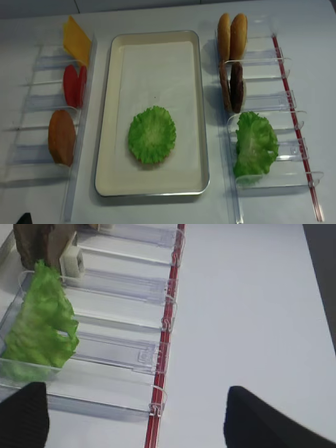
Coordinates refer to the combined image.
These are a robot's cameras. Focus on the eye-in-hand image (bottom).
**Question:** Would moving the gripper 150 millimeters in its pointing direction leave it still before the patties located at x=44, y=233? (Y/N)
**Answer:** Y

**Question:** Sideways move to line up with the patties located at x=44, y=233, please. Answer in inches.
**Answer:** 3.8 inches left

